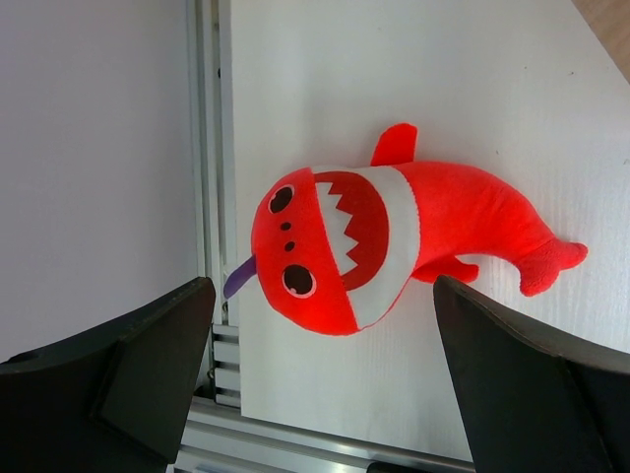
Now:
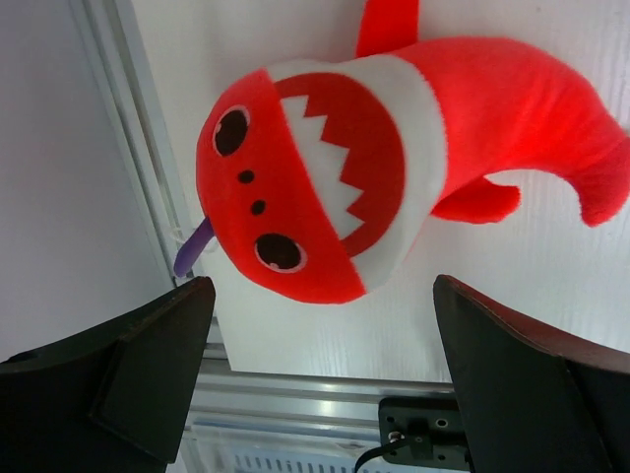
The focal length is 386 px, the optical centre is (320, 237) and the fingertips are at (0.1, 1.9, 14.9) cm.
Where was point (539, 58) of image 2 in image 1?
[489, 179]
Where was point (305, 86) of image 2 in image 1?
[332, 177]
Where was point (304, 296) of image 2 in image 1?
[311, 323]
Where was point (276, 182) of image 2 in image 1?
[303, 230]
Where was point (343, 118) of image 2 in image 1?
[351, 197]
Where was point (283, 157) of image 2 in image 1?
[310, 215]
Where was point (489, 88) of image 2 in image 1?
[451, 192]
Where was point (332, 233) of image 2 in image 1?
[335, 268]
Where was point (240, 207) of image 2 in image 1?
[278, 245]
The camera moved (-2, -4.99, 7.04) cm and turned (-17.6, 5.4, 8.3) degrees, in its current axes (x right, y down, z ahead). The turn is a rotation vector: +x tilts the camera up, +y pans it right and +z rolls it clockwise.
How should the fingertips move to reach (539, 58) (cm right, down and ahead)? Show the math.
Same point in image 1: (489, 179)
Lens distortion: small
Corrected for the turn = (489, 179) rotated by (17.6, -5.4, -8.3) degrees = (443, 29)
Shift in x = 443 - 539 = -96 px
Pixels from centre = 443 - 320 = 123 px
Depth = (focal length * move right - pixels from centre * move ahead) / shift = (386 * (-2) - 123 * 7.04) / (-96) = (-772 - 865.92) / (-96) = -1637.92 / (-96) = 17.1 cm
Right of the camera ≈ 9.9 cm
Down from the camera ≈ -8.0 cm
Offset = (right, down, depth) - fingertips = (9.9, -8.0, 17.1) - (0.1, 1.9, 14.9) = (9.8, -9.9, 2.2) cm
Between the fingers? no
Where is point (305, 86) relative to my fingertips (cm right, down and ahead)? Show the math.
Same point in image 1: (332, 177)
Lens distortion: small
Corrected for the turn = (332, 177) rotated by (17.6, -5.4, -8.3) degrees = (276, 47)
Shift in y = 47 - 86 = -39 px
Pixels from centre = 47 - 237 = -190 px
Depth = (focal length * move down - pixels from centre * move ahead) / shift = (386 * (-4.99) - (-190) * 7.04) / (-39) = (-1926.14 - (-1337.6)) / (-39) = -588.54 / (-39) = 15.1 cm
Right of the camera = (x - centre x) * depth / focal length = (305 - 320) * 15.1 / 386 = -0.6 cm
Down from the camera = (y - centre y) * depth / focal length = (86 - 237) * 15.1 / 386 = -5.9 cm
Offset = (right, down, depth) - fingertips = (-0.6, -5.9, 15.1) - (0.1, 1.9, 14.9) = (-0.7, -7.8, 0.2) cm
Between the fingers? no
